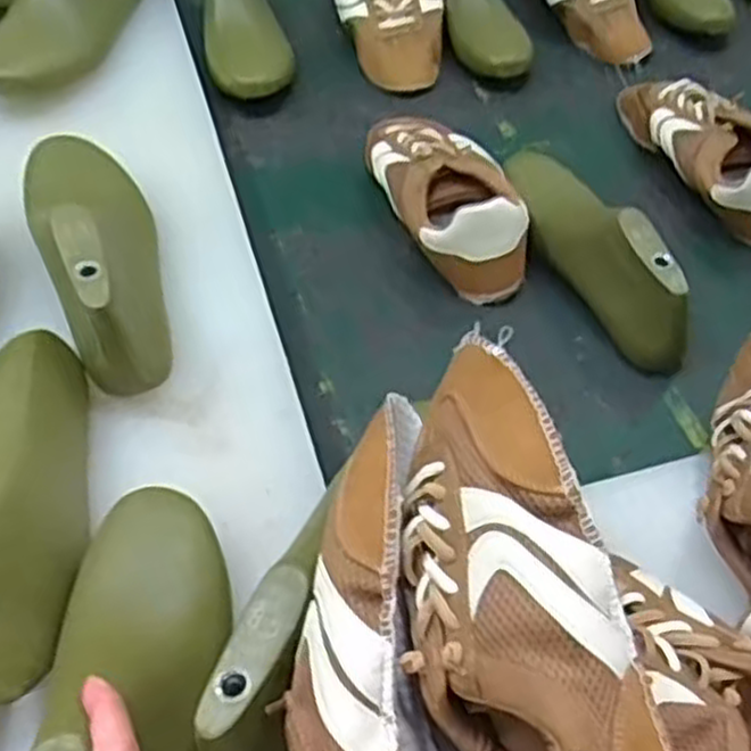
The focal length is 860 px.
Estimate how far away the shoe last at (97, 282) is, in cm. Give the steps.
Endpoints: (56, 135), (156, 387)
Real span ≈ 19.4 cm
Span in the image = √((156 - 56)² + (387 - 135)²) = 271 px
Distance = focal length · real span / span in the image = 860 · 19.4 / 271 = 61.6 cm
